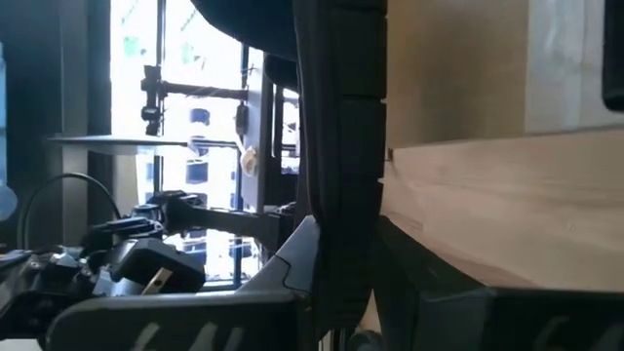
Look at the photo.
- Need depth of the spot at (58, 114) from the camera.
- About 271.6 cm
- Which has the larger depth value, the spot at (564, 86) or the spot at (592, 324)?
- The spot at (564, 86)
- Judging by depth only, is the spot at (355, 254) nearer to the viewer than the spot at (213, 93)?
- Yes
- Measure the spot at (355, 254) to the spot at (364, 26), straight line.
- About 6.4 cm
